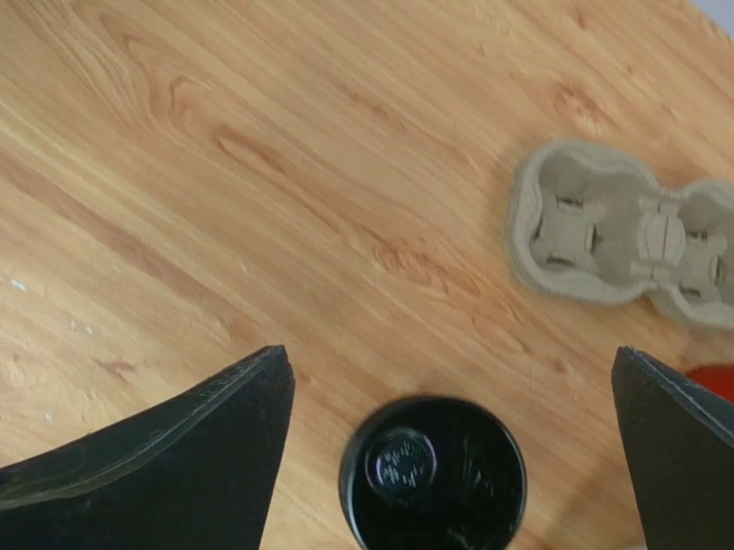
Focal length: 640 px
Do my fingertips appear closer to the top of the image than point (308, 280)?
no
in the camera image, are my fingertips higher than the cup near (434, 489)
yes
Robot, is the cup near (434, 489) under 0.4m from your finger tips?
yes
